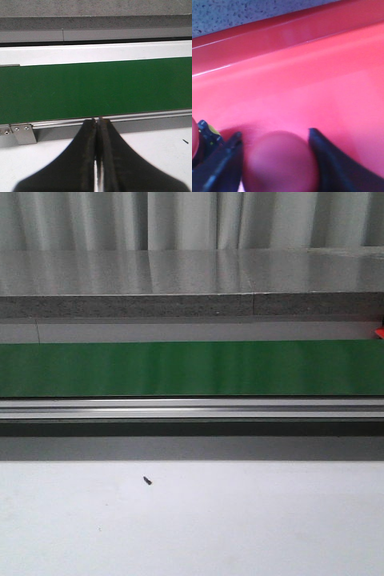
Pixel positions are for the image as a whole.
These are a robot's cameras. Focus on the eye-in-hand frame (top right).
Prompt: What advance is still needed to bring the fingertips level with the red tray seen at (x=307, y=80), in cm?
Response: 10.0 centimeters

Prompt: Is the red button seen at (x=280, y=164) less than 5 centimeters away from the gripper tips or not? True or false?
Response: true

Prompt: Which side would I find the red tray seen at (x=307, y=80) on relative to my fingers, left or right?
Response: right

